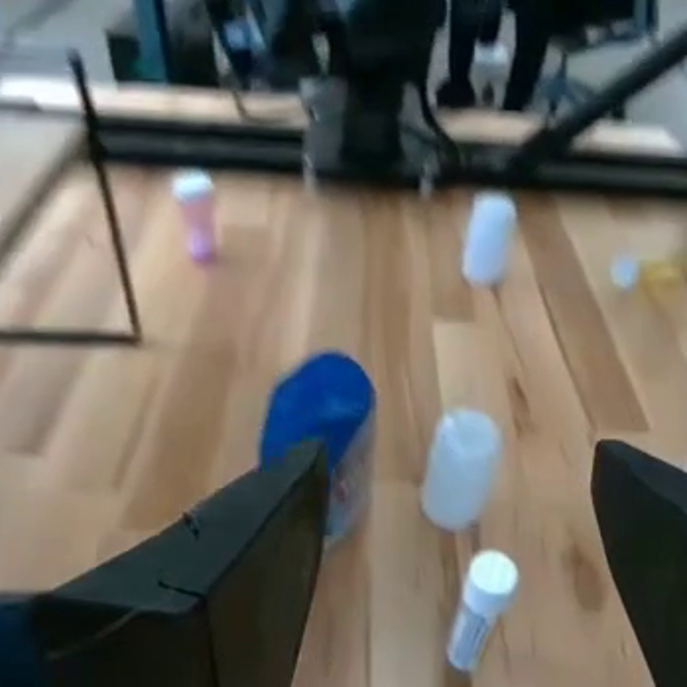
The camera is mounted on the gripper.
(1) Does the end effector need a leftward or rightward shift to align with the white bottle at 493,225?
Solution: right
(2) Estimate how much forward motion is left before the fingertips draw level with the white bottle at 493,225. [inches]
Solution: 15.0 in
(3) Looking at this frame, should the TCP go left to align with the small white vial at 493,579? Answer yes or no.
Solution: no
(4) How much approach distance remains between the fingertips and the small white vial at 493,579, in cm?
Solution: 10.0 cm
